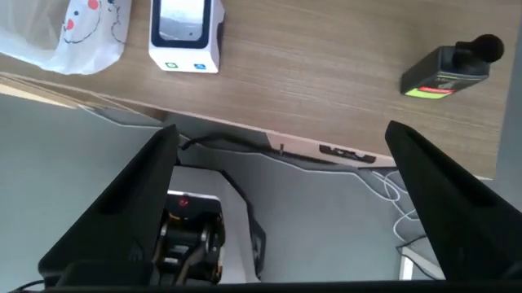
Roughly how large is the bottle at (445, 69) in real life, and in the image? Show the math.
Actual size ~ 14.2 cm
Endpoints: (399, 89), (503, 46)
Apparent size = sqrt((503 - 399)**2 + (89 - 46)**2) = 113 px
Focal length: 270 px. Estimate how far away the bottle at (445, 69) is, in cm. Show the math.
Distance = focal length * actual size / apparent size = 270 * 14.2 / 113 = 33.9 cm
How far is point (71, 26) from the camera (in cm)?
35.5
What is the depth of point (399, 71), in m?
0.426
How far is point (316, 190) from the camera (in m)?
1.163
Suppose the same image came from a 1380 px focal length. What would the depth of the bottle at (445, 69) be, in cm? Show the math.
Distance = focal length * actual size / apparent size = 1380 * 14.2 / 113 = 173.4 cm
